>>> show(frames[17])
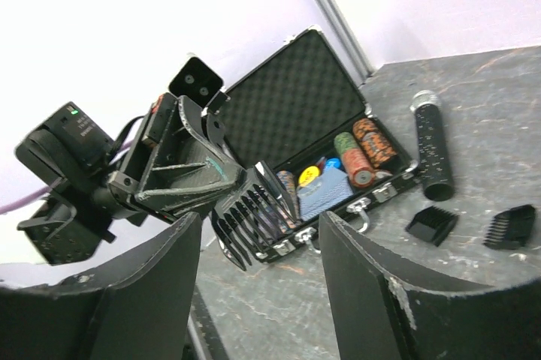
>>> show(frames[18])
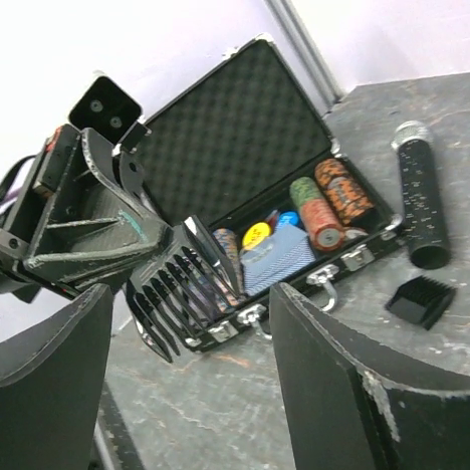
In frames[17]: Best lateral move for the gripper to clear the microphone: left.
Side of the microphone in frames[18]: right.
